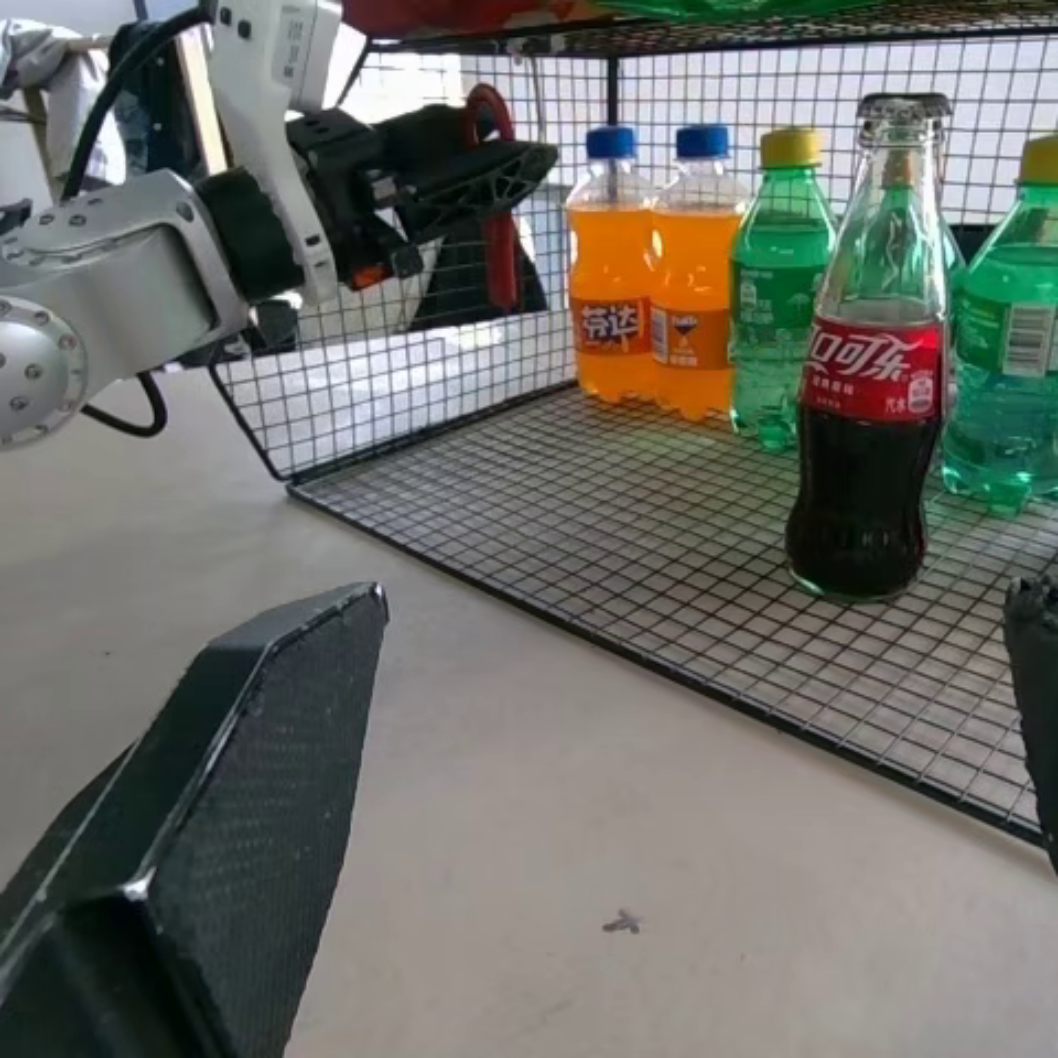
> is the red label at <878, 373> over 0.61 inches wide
Yes
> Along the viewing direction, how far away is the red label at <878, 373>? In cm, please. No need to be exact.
About 31 centimeters
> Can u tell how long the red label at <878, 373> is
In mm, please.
About 49 millimeters
